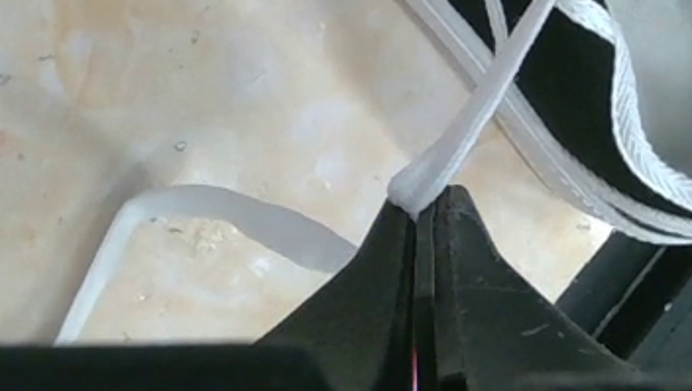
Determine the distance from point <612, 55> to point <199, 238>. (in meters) Around 0.120 m, point to point.
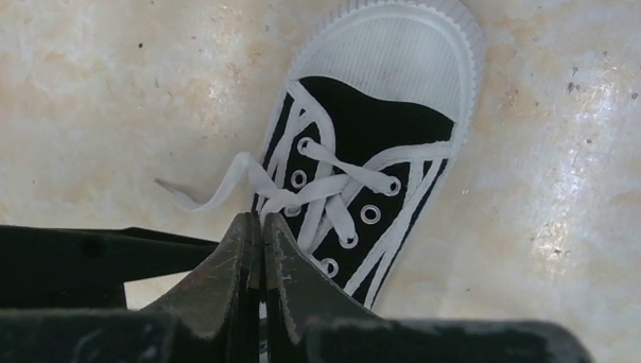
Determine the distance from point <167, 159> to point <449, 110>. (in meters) Around 0.184 m, point to point.
